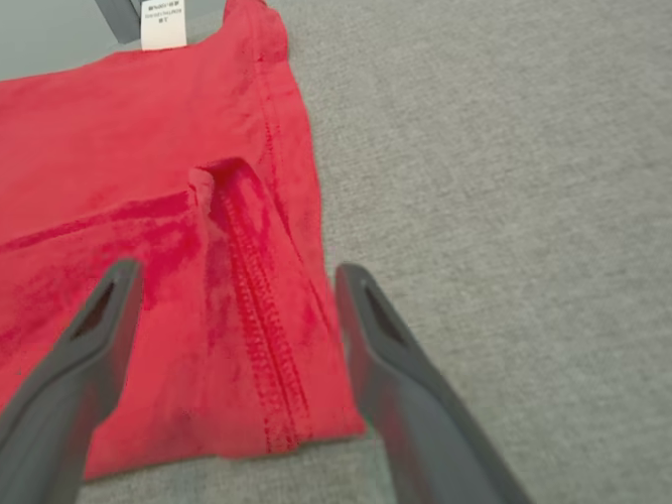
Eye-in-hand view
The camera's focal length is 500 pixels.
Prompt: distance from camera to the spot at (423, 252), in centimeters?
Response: 15.0

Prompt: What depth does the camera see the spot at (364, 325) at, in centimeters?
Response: 9.0

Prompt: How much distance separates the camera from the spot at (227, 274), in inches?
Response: 5.8

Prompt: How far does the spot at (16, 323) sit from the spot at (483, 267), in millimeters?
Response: 138

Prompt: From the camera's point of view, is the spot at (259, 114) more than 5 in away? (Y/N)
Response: Y

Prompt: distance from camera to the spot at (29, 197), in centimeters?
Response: 19.9

